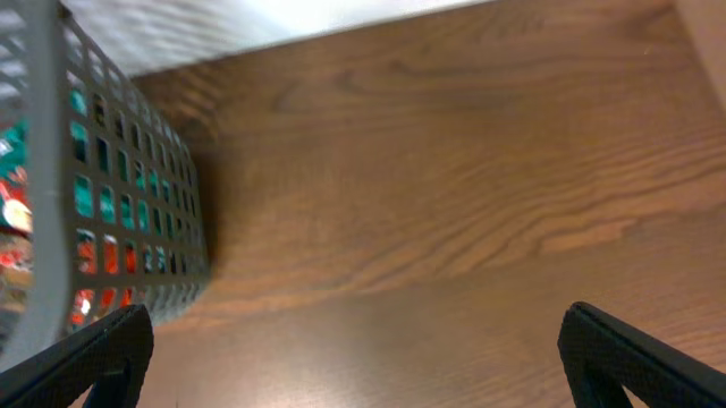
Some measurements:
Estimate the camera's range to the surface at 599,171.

Roughly 0.451 m

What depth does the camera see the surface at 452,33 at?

Roughly 0.502 m

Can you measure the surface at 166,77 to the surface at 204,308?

Roughly 0.321 m

